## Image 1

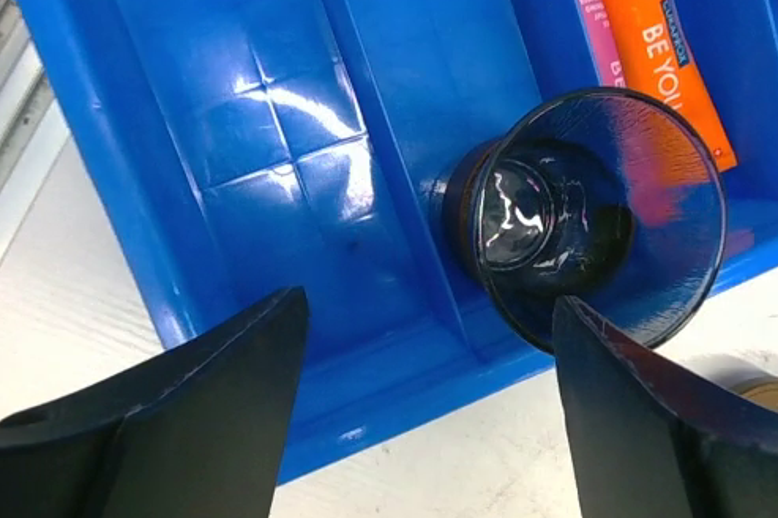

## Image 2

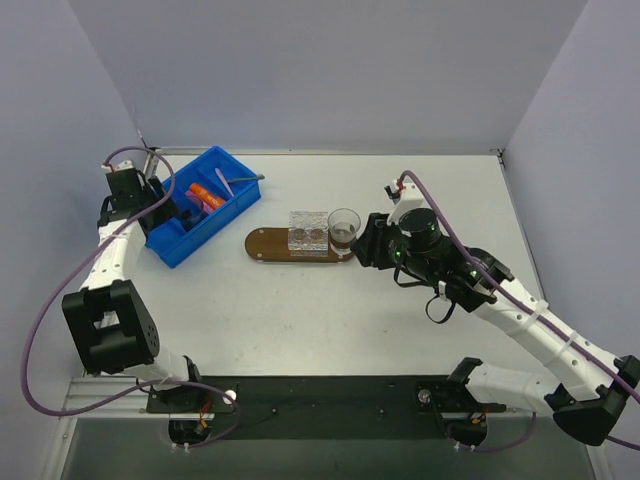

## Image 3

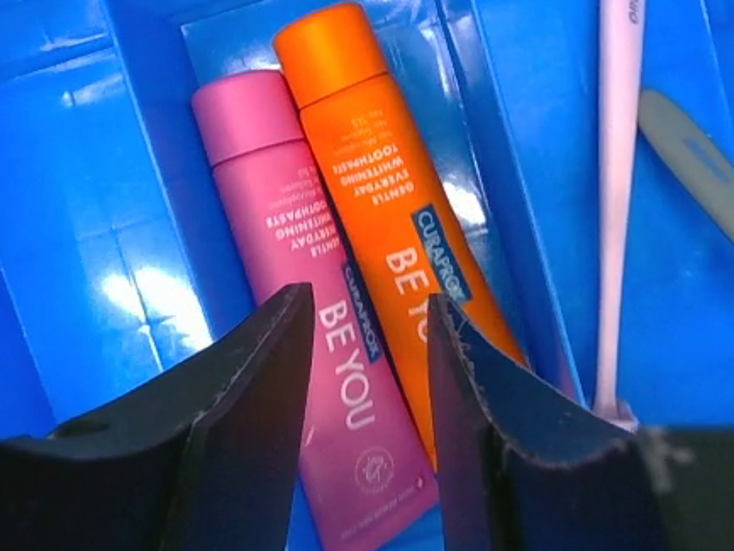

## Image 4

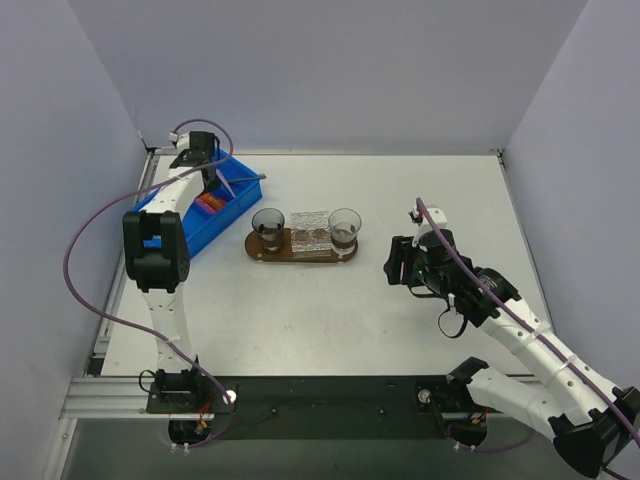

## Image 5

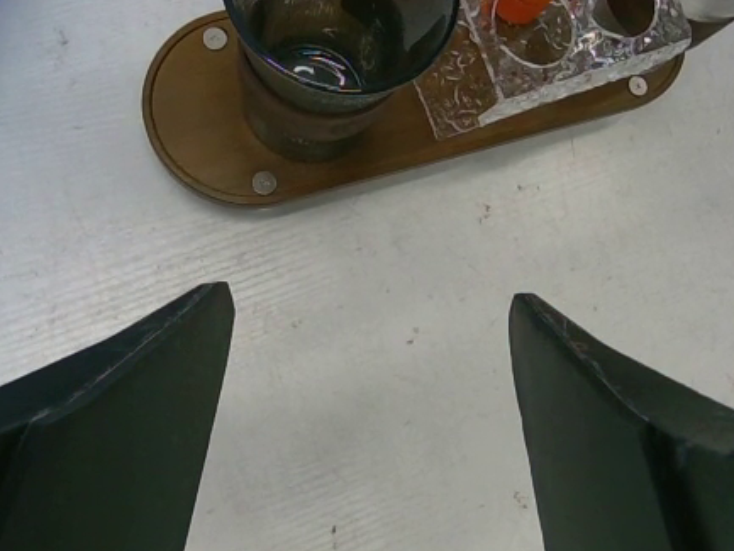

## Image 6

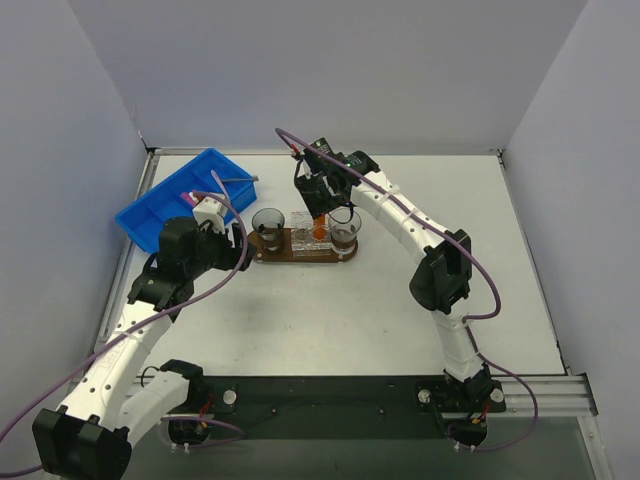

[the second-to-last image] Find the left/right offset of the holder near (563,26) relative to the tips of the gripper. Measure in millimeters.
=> 76 millimeters to the right.
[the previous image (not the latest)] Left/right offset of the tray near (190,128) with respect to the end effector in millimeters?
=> 91 millimeters to the left.
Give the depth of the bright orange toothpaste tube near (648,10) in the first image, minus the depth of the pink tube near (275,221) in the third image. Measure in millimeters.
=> 83 millimeters.
